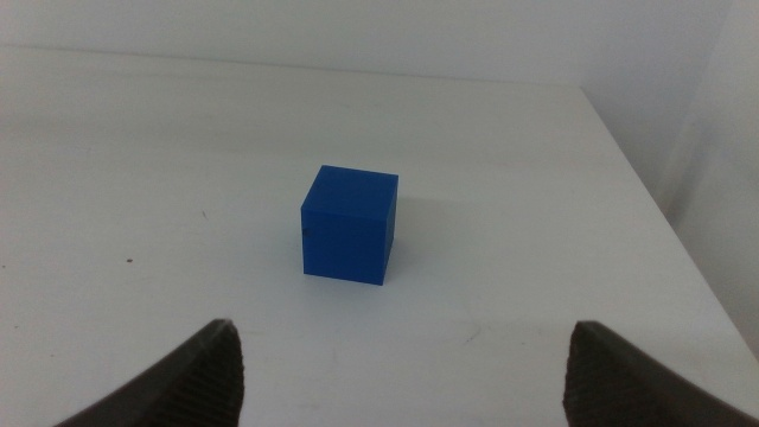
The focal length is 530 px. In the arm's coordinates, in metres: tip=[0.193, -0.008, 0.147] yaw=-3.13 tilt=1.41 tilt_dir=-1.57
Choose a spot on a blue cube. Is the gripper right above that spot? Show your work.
Blue cube: at (346, 223)
Going straight down, the gripper lands: below the picture
Offset right in the picture ≈ -0.022 m
Offset up in the picture ≈ 0.170 m
Picture right, in the arm's axes = (cos(yaw), sin(yaw)) = (cos(-3.13), sin(-3.13)) = (-1.000, -0.012)
Picture up, in the arm's axes = (-sin(yaw), cos(yaw)) = (0.012, -1.000)
Move = offset right × picture right + offset up × picture up = -0.022 × (-1.000, -0.012) + 0.170 × (0.012, -1.000) = (0.024, -0.170) m
Target = tip + move = (0.193, -0.008) + (0.024, -0.170) = (0.217, -0.178) m
Length of the move = √(0.024² + (-0.170)²) = 0.172 m
Lined up (within 0.02 m)? 0.172 ≥ 0.02, so no
